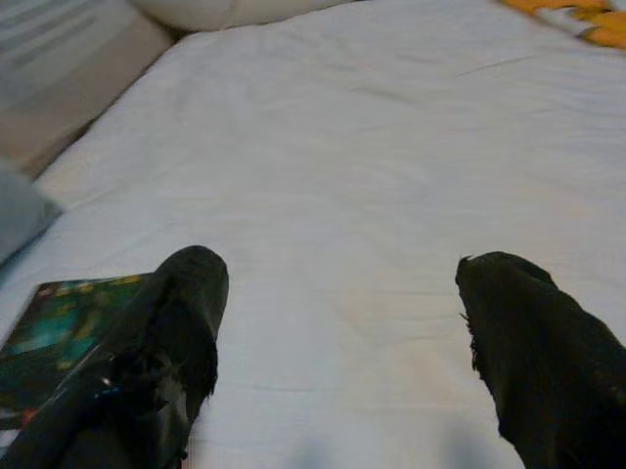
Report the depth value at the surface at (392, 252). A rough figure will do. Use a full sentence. Measured from the camera, the surface at (392, 252) is 11 in away.
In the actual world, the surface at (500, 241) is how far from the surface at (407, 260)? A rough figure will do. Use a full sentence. The distance separating the surface at (500, 241) and the surface at (407, 260) is roughly 3 in.
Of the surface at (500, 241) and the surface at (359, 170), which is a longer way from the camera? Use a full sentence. Between the surface at (359, 170) and the surface at (500, 241), the one that lies farther from the camera is the surface at (359, 170).
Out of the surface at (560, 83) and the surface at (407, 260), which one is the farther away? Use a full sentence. Comparing the surface at (407, 260) and the surface at (560, 83), the more distant object is the surface at (560, 83).
